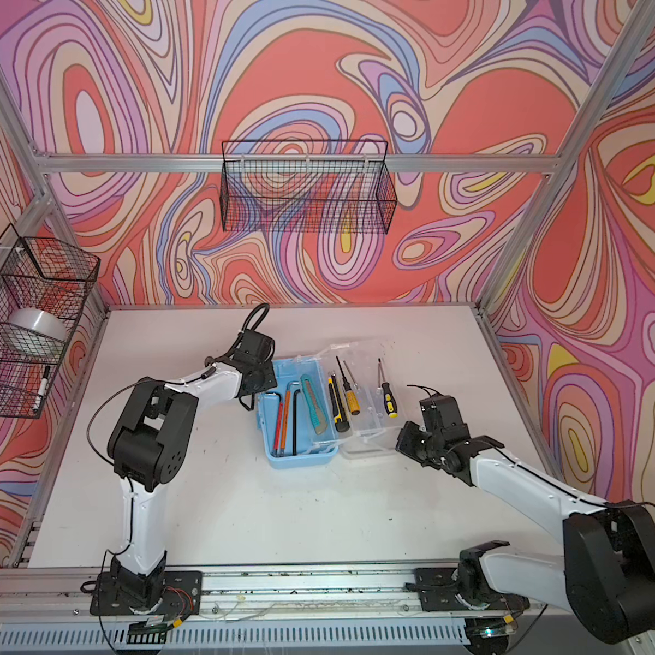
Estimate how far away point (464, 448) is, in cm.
64.2
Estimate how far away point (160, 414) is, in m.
0.590
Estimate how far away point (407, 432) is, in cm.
81.9
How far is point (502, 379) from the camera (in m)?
1.073
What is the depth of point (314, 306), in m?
1.273
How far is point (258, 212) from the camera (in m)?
1.044
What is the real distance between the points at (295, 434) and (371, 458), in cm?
18.5
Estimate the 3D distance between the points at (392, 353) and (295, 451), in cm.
41.8
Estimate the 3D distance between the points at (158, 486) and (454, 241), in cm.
100.0
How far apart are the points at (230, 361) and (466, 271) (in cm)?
82.5
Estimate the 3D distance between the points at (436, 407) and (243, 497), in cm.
44.4
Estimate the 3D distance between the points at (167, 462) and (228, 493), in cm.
40.3
